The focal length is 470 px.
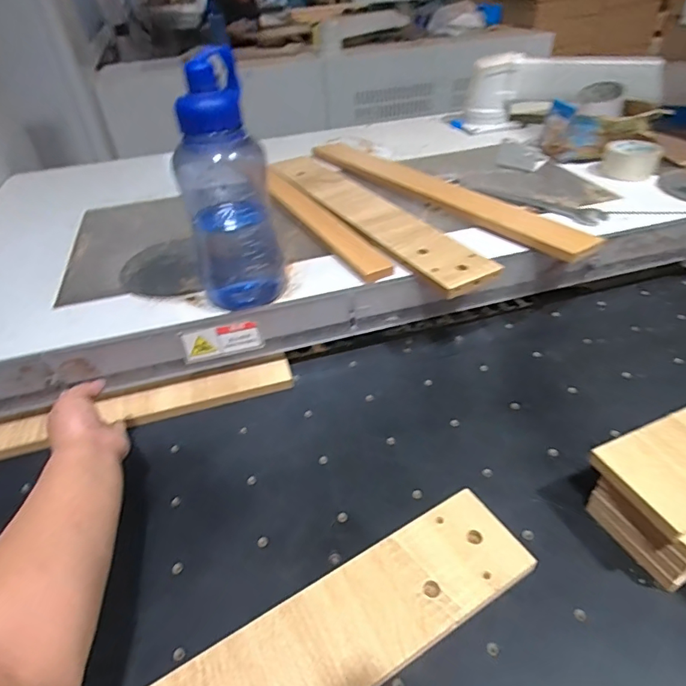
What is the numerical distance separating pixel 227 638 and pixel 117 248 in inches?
24.17

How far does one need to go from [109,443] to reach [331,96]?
2209mm

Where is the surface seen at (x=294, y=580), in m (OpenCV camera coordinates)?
(-0.045, 0.220, 0.434)

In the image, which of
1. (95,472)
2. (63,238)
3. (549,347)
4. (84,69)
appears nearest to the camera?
(95,472)

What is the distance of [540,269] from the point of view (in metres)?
0.686

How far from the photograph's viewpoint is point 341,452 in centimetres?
54.7

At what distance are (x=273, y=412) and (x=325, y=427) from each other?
0.073 meters

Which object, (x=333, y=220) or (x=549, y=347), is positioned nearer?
(x=549, y=347)

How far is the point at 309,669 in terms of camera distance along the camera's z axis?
1.185 ft

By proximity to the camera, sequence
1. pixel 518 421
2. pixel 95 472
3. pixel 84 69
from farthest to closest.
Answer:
1. pixel 84 69
2. pixel 518 421
3. pixel 95 472

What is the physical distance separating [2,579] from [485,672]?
0.359 metres

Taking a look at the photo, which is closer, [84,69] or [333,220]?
[333,220]

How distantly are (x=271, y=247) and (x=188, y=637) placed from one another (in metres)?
0.407

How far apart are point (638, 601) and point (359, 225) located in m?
0.563

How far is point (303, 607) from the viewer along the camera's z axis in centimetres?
39.7

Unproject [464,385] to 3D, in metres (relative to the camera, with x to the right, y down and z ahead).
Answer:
(0.159, 0.056, 0.617)

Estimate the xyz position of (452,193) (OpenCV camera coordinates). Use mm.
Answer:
(190, -259, 813)

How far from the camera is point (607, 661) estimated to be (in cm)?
36.9

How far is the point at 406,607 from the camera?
39.2cm

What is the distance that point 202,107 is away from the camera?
45.9cm

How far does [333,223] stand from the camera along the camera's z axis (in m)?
0.732

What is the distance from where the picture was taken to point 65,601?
0.314 metres
